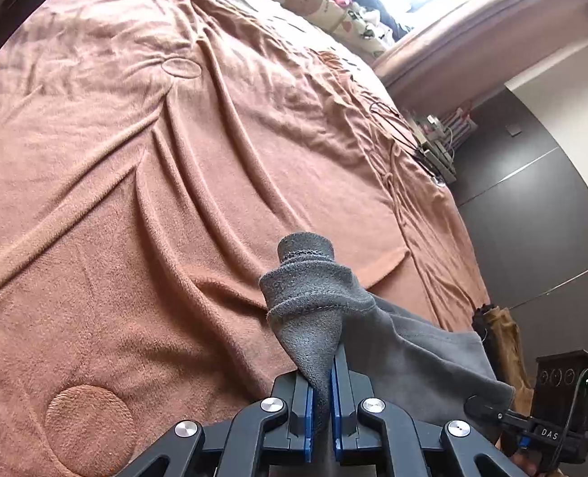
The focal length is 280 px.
Can you see whether the grey garment at x=318, y=299 or the brown blanket at x=115, y=191 is farther from the camera?
=> The brown blanket
Can you tell me which is farther away, point x=268, y=153 or point x=100, y=416?
=> Point x=268, y=153
I'm trying to figure out how much farther back point x=515, y=191 is than point x=146, y=105. Any idea?
=> 43.2 inches
Checking: how far is point x=258, y=256 from my camera right now?
=> 9.7 inches
Point x=168, y=386 vs point x=237, y=311, which is nearer the lens?
=> Point x=168, y=386
